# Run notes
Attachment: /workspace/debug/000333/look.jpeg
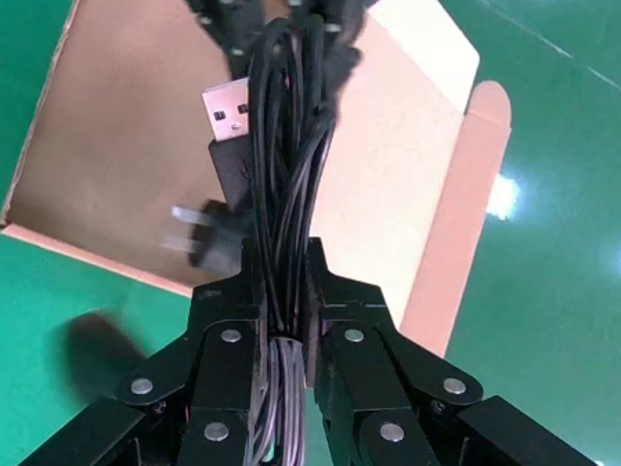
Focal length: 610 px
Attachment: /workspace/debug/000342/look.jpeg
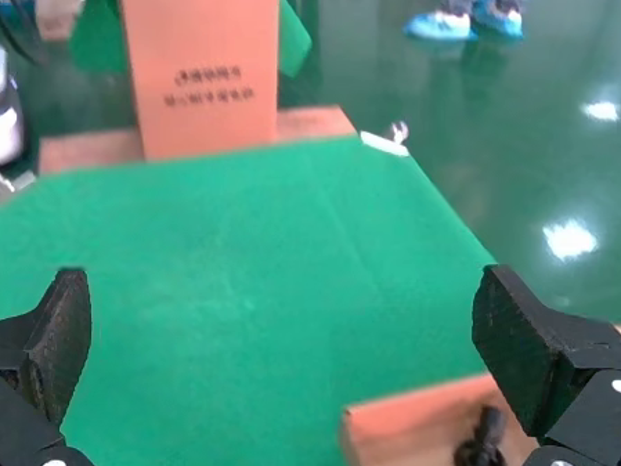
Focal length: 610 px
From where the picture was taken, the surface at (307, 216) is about 31.5 in away.
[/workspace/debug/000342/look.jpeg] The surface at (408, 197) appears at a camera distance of 33.1 in.
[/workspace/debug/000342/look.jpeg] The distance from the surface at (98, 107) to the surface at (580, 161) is 71.4 in.
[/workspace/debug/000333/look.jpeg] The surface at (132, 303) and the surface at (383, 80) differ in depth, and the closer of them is the surface at (132, 303).
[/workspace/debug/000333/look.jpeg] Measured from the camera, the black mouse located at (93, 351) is 15.8 in away.
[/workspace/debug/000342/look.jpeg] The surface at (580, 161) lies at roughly 89.6 in from the camera.
